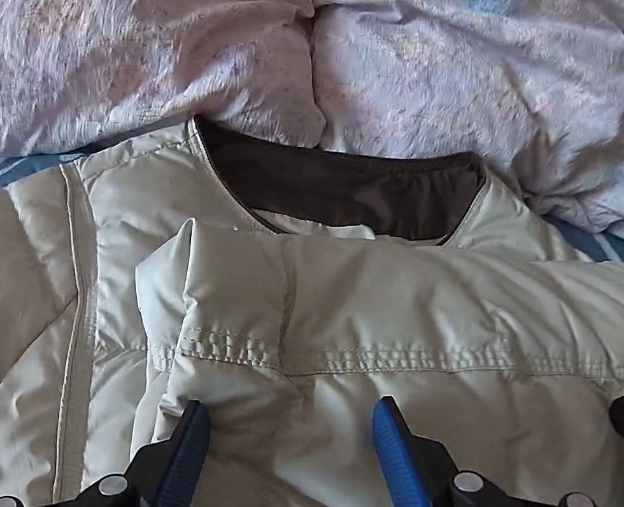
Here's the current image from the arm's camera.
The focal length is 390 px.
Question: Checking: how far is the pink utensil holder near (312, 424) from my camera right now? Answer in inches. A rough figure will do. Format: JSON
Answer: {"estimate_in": null}

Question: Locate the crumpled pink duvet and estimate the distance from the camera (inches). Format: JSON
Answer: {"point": [230, 22], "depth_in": 9}

